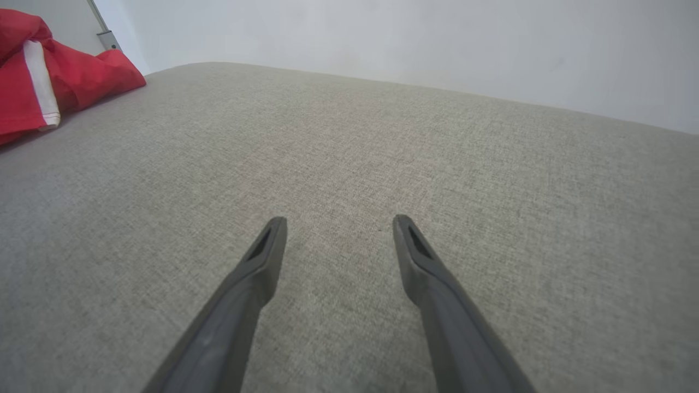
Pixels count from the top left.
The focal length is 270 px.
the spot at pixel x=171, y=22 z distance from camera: 66.1 cm
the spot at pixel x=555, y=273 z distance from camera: 9.8 cm
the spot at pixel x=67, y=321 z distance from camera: 10.8 cm
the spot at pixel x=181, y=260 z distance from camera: 12.1 cm
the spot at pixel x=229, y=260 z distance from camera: 11.8 cm
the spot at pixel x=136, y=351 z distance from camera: 9.6 cm
